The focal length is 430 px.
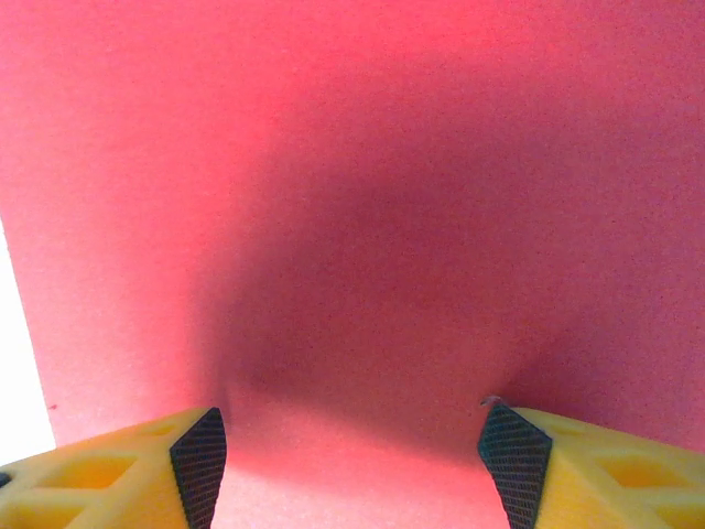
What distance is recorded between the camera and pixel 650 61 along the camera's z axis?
76 millimetres

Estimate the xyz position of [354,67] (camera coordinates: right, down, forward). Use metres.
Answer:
(0.000, -0.038, 0.081)

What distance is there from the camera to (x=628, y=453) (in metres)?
0.07

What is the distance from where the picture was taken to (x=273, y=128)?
0.277 ft

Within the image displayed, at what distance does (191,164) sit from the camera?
0.288 feet

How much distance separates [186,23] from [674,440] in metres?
0.13

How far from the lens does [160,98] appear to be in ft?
0.28

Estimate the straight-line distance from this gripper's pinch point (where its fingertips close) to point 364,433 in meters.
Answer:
0.008

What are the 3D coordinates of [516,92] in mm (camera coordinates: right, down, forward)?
(30, -33, 79)

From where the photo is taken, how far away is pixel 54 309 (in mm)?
99

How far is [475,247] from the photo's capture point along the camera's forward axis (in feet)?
0.28

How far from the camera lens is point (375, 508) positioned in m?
0.10

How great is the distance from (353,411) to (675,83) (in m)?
0.09

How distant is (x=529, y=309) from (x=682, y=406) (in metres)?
0.04

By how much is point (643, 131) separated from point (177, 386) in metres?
0.11

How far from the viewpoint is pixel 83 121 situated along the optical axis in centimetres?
8.8

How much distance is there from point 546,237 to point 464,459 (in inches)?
2.12

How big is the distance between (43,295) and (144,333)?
0.03 metres

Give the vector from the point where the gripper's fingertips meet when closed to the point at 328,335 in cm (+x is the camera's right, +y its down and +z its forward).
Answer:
(-0.7, -2.0, 0.1)

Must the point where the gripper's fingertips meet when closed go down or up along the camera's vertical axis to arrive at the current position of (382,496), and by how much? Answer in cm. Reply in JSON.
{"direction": "down", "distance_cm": 2.1}

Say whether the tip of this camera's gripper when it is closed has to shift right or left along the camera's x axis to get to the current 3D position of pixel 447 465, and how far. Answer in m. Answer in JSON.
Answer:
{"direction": "right", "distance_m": 0.021}

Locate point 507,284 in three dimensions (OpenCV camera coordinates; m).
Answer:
(0.031, 0.003, 0.088)
